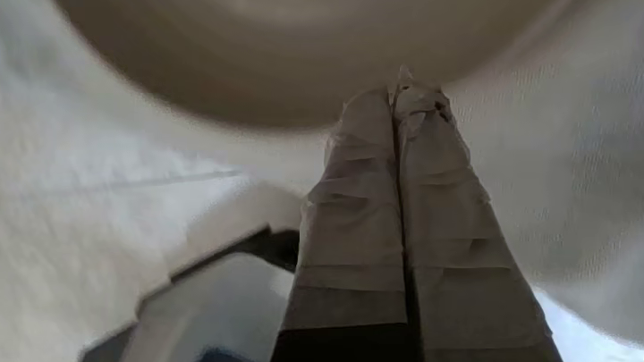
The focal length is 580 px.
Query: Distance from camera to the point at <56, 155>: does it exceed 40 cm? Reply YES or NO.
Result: YES.
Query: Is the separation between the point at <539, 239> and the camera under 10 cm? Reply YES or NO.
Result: NO.
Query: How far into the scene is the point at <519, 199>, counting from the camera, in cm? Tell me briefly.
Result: The estimated depth of the point at <519, 199> from the camera is 17.2 cm.
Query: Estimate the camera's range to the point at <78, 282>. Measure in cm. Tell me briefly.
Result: In camera coordinates, the point at <78, 282> has a depth of 108.0 cm.
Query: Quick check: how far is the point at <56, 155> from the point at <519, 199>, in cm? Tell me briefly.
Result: distance from the point at <56, 155> to the point at <519, 199> is roughly 98.3 cm
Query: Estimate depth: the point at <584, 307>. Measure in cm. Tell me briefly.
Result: The depth of the point at <584, 307> is 18.8 cm.
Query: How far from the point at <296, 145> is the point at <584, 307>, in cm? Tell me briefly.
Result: The distance separating the point at <584, 307> and the point at <296, 145> is roughly 10.8 cm.
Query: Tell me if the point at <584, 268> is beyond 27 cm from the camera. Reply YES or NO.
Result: NO.
